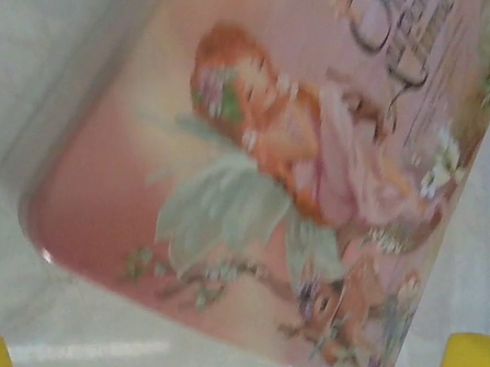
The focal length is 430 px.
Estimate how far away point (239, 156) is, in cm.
13.6
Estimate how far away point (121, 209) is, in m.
0.115
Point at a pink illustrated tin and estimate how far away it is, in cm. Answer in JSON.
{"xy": [255, 179], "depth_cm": 14.1}
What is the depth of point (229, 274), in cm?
13.8
